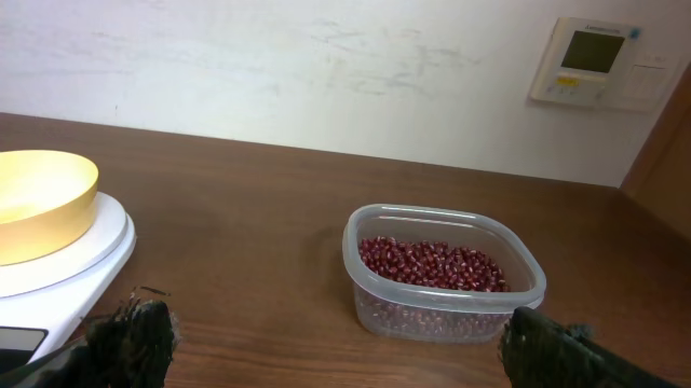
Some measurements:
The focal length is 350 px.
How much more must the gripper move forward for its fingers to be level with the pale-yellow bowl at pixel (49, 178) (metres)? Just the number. 0.225
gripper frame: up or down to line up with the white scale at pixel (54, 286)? down
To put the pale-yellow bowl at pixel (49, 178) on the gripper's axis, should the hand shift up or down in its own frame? down
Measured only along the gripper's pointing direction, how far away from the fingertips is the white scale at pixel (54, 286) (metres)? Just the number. 0.139
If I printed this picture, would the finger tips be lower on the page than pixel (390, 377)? no
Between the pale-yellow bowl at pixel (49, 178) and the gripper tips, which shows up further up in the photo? the pale-yellow bowl at pixel (49, 178)
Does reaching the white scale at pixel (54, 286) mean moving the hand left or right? left
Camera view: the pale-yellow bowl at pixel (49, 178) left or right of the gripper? left
